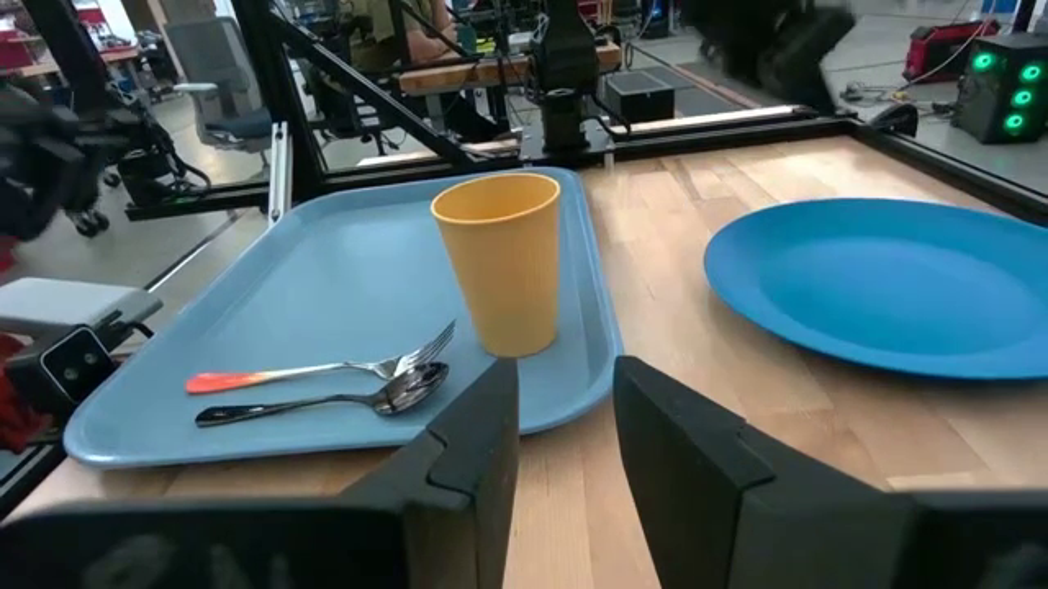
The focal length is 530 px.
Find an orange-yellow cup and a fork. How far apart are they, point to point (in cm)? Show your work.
Orange-yellow cup: at (503, 247), depth ≈ 31.1 cm
Fork: at (205, 383), depth ≈ 37.2 cm
Difference across the image ≈ 23.1 cm
Depth difference = 37.2 - 31.1 = 6.1 cm
Straight-line distance = √(difference across the image² + depth difference²) = √(23.1² + 6.1²) = 23.9 cm
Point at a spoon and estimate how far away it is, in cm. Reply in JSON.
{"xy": [420, 382], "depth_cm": 32.7}
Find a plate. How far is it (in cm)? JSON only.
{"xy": [893, 283], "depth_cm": 37.9}
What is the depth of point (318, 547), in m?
0.033
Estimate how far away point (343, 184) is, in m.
0.752
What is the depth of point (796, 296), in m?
0.381
